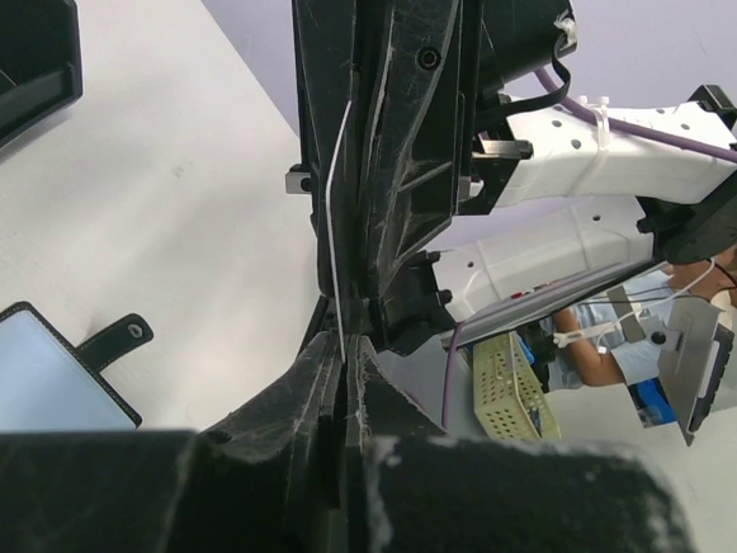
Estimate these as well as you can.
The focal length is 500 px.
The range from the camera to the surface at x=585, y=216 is 45.7 centimetres.
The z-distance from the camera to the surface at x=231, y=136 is 56.1 centimetres.
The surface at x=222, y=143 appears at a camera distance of 54.0 centimetres.
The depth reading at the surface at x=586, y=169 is 34.4 centimetres.
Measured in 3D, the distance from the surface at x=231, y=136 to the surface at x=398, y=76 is 45.2 centimetres.
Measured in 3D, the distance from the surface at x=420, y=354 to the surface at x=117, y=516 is 75.0 centimetres.
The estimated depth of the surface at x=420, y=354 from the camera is 76.7 centimetres.
